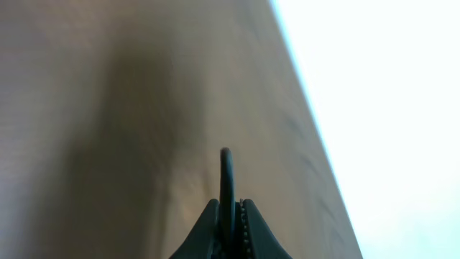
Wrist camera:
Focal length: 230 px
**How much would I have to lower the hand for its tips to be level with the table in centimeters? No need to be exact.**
15

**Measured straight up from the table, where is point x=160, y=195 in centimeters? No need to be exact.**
0

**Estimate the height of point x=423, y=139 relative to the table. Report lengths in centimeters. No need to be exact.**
19

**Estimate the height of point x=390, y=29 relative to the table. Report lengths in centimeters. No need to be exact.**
17

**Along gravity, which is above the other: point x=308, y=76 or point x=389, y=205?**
point x=389, y=205

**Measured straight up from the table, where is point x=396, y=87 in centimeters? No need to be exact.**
16

